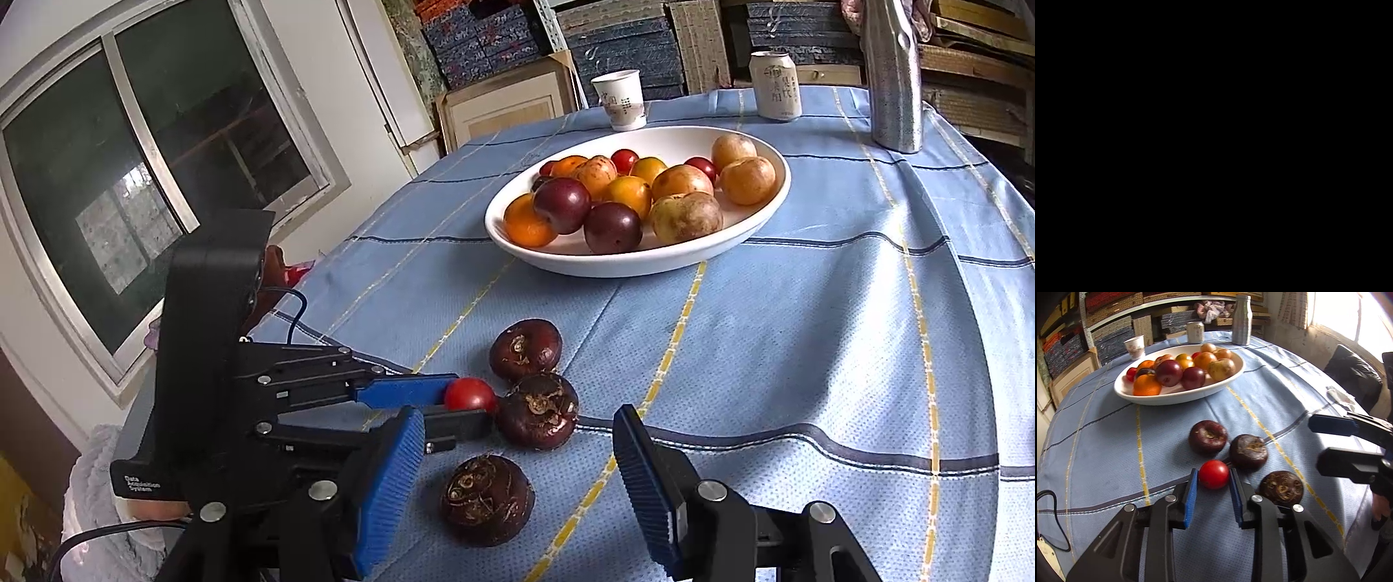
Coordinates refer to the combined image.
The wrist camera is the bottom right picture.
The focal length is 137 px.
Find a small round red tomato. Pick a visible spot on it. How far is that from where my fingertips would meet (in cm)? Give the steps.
Where the fingertips would meet: pixel (1212, 474), depth ≈ 13.1 cm
Small round red tomato: pixel (1214, 474), depth ≈ 10.9 cm
Forward = object depth − fingertip depth = 10.9 − 13.1 = -2.2 cm
Right of the fingertips ≈ 0.1 cm
Down from the fingertips ≈ -0.6 cm
Straight-line distance = √(forward² + right² + down²) = √((-2.2)² + 0.1² + (-0.6)²) = 2.3 cm
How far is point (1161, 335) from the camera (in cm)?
101.6
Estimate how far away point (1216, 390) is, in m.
0.181
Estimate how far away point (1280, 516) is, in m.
0.063
